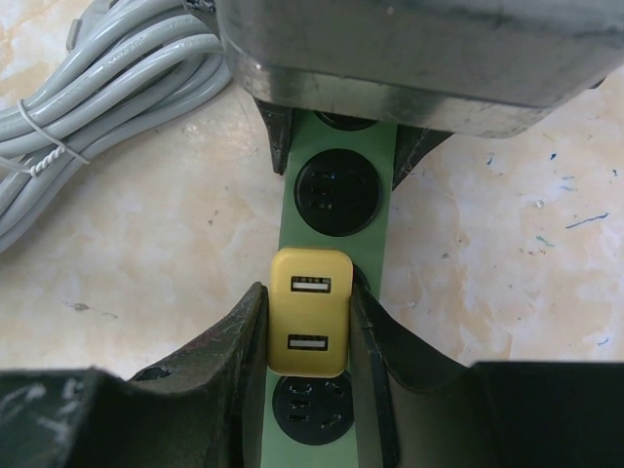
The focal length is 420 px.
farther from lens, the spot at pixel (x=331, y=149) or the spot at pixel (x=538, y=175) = spot at pixel (x=538, y=175)
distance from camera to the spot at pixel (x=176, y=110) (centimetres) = 19.9
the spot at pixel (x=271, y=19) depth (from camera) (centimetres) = 4.2
